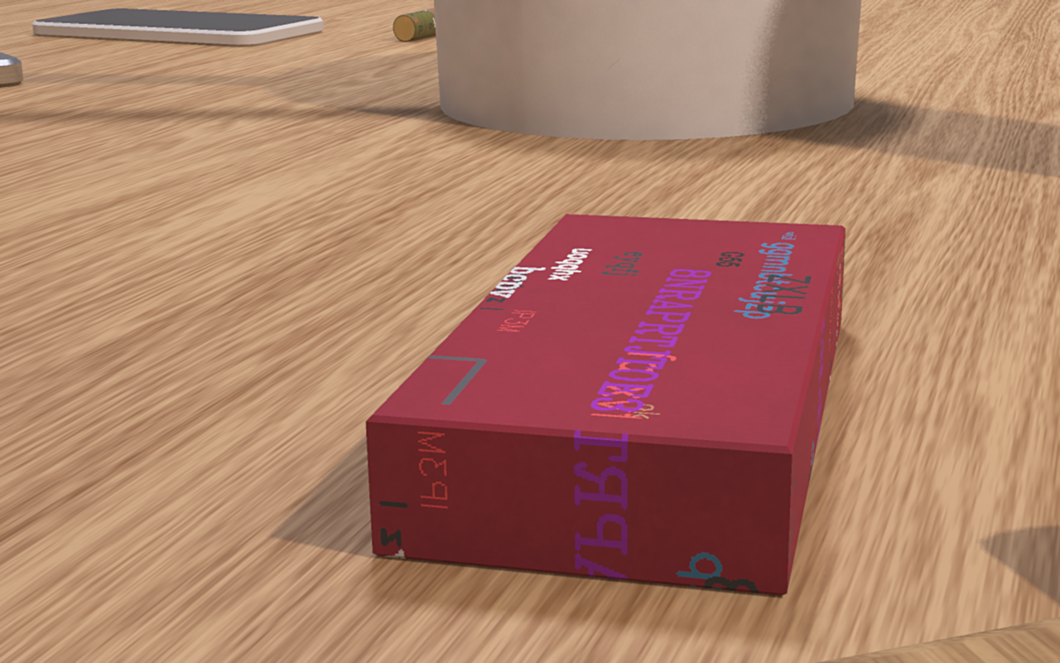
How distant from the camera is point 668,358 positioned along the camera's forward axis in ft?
0.819

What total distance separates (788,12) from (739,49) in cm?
2.3

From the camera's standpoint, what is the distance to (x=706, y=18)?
53.4 cm

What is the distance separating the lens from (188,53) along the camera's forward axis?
2.593 feet

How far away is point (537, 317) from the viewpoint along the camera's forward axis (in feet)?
0.892

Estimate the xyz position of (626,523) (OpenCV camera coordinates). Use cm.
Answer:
(1.4, 2.7, 22.2)

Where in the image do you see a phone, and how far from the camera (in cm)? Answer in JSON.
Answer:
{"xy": [180, 26], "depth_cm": 83.1}

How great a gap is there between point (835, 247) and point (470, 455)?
11.9 centimetres

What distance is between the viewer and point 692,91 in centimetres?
54.2

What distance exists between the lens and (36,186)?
1.610 ft

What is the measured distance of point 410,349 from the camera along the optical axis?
32.9 cm

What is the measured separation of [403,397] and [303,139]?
0.340 metres

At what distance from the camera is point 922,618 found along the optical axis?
213 mm

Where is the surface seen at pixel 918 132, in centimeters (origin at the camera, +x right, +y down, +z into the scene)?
(13.8, -7.1, 55.2)

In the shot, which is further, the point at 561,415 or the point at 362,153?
the point at 362,153

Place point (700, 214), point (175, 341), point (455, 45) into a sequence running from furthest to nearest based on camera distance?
1. point (455, 45)
2. point (700, 214)
3. point (175, 341)

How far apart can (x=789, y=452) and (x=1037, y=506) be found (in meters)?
0.058

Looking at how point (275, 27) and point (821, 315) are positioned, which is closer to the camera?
point (821, 315)
